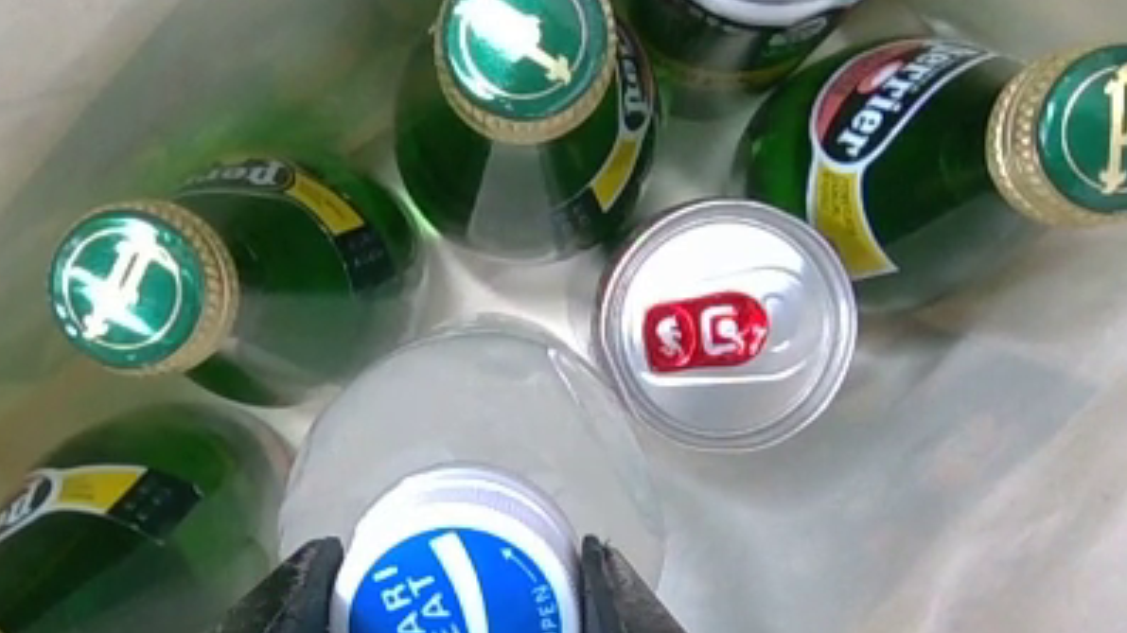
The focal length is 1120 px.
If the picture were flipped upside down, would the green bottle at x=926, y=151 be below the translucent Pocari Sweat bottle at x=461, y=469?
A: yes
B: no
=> A
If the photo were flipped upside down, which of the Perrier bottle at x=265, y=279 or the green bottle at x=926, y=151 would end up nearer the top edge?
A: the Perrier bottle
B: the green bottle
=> A
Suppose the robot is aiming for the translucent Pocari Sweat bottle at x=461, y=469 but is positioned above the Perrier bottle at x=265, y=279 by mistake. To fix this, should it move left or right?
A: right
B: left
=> A
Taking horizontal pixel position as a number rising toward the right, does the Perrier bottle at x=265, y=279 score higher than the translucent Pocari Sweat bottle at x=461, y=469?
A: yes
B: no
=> B
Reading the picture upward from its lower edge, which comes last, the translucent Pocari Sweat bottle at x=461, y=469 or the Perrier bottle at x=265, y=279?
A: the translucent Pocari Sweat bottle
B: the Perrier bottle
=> B
